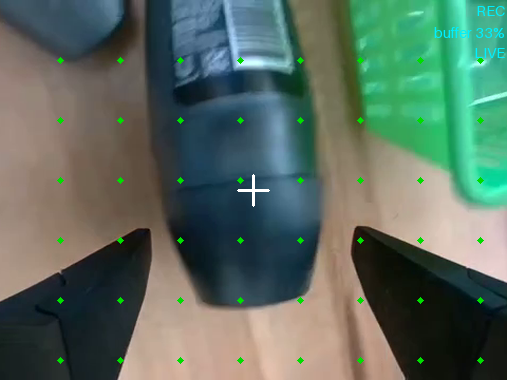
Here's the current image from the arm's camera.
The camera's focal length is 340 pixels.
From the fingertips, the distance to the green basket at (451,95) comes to 2.6 inches.
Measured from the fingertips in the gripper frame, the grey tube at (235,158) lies 0.4 inches left, 1.4 inches up and 0.8 inches back.
